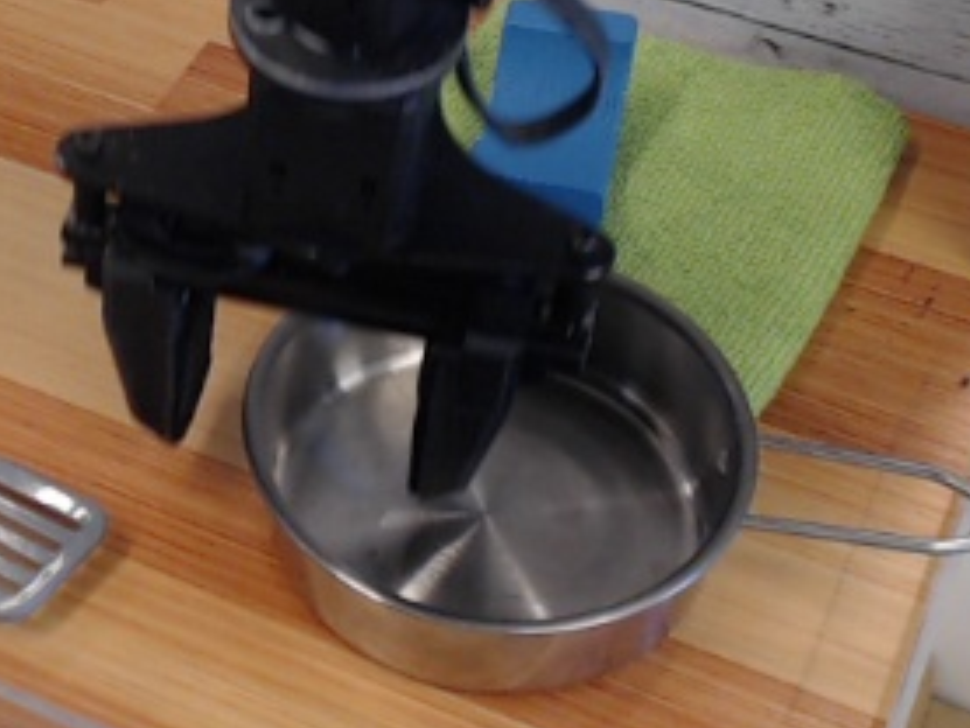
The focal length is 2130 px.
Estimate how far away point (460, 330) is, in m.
0.389
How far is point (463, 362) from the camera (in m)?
0.387
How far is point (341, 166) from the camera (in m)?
0.365
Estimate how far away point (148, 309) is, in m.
0.399
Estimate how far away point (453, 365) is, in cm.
38.9
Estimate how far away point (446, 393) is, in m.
0.395
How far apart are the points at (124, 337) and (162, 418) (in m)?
0.025
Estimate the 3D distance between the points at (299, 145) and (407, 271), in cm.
4.7
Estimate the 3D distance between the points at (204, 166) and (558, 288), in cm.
6.8
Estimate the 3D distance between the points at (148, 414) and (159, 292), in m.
0.038
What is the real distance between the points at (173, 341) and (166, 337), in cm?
0.1
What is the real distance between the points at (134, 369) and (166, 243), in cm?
3.0
